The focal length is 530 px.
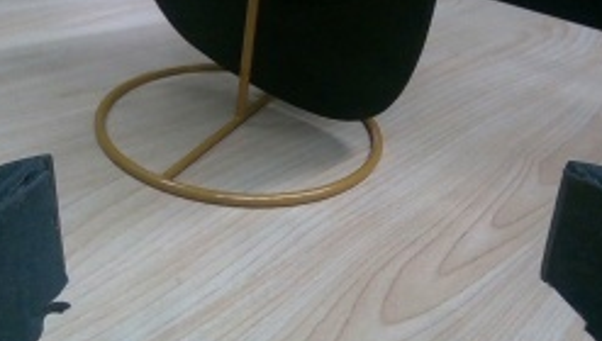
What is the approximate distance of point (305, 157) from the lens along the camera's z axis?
11.10 inches

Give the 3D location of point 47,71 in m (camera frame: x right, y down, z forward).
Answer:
(-0.164, -0.064, 0.328)

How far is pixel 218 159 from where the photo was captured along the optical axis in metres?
0.269

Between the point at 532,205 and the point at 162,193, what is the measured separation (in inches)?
7.14

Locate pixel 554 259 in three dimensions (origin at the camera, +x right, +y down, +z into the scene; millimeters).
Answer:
(44, 16, 97)

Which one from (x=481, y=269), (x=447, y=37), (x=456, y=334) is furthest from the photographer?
(x=447, y=37)

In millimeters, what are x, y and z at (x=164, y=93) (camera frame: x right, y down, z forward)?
(-85, -48, 323)

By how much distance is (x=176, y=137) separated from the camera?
0.281 m

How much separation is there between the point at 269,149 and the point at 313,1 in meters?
0.082

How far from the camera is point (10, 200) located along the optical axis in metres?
0.073

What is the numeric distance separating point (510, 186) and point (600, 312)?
0.209 m

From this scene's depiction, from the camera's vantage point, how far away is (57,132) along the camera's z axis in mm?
268

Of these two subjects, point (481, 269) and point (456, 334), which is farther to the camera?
point (481, 269)

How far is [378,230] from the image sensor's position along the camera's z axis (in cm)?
23.8

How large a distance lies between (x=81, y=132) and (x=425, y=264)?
18.4 cm

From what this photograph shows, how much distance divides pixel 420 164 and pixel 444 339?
120 millimetres

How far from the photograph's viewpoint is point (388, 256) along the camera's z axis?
0.223 meters

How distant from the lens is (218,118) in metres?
0.306

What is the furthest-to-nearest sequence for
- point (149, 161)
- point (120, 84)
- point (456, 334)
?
point (120, 84) > point (149, 161) > point (456, 334)

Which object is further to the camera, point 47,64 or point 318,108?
point 47,64

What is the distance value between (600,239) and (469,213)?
0.177 metres

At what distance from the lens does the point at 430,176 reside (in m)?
0.284

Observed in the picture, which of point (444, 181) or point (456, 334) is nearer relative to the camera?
point (456, 334)
